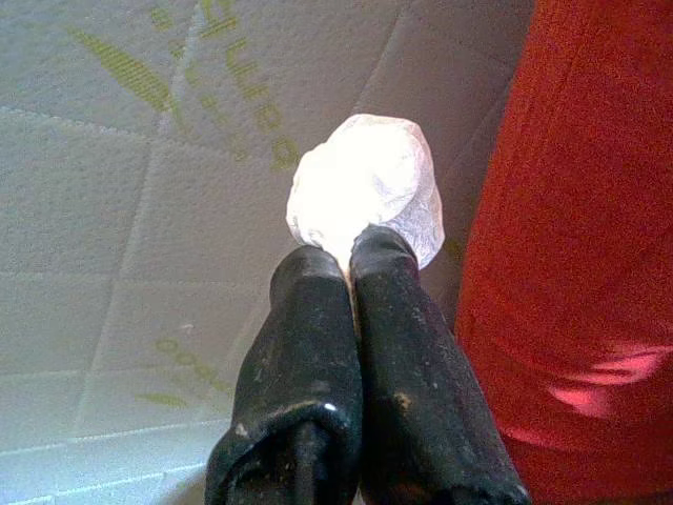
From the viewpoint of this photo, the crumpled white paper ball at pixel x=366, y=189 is 9.8 cm away.
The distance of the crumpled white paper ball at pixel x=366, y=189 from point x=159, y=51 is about 14.6 cm.
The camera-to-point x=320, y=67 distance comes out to 21.6 cm.
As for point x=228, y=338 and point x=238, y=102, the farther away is point x=228, y=338.
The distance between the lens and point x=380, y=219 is 9.7 cm.
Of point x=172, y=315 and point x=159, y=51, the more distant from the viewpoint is point x=172, y=315.
